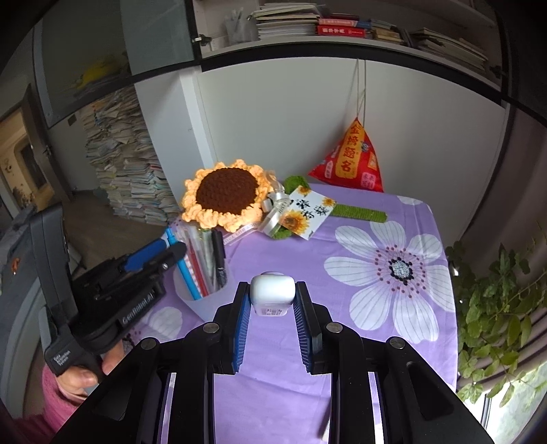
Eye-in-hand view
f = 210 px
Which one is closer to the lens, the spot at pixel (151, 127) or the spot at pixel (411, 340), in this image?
the spot at pixel (411, 340)
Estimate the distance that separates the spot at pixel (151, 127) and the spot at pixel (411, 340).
about 961 millimeters
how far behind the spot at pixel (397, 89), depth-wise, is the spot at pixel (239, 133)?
about 254 millimeters
